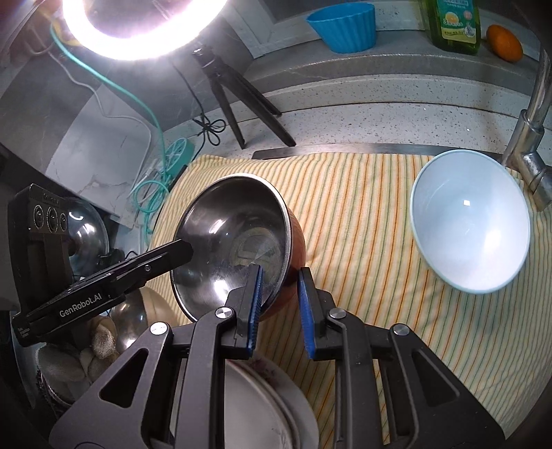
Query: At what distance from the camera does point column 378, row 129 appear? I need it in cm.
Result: It's roughly 26.5 cm from the lens.
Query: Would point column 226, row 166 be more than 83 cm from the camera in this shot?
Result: no
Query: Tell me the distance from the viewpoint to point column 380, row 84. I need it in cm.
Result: That's 24.8 cm.
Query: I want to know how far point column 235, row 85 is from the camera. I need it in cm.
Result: Its depth is about 24.6 cm.
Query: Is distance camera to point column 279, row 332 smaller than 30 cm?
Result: yes
